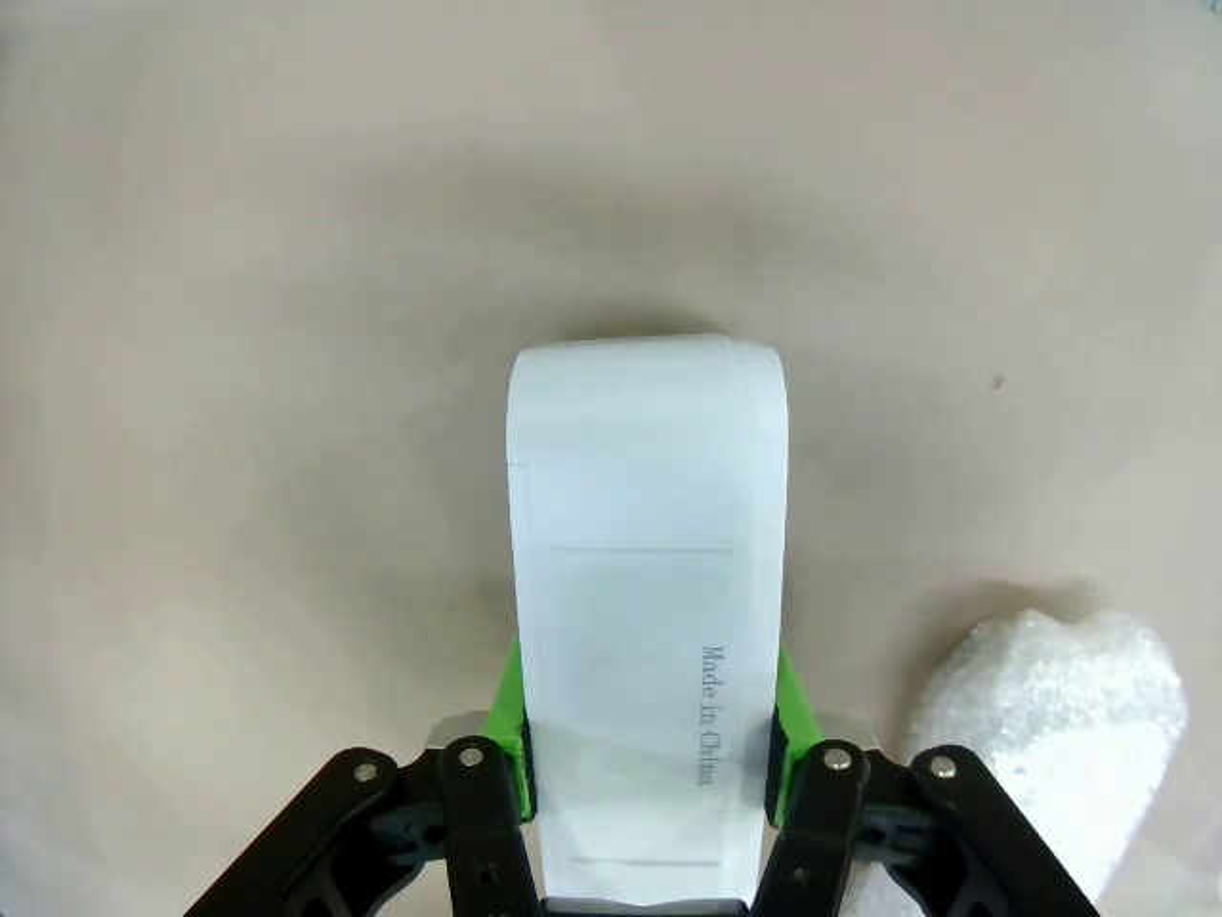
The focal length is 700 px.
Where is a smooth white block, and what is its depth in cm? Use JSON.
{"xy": [646, 447], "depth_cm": 10.4}
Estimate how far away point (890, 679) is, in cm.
18.8
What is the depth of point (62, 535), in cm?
21.3
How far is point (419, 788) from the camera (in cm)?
9.7
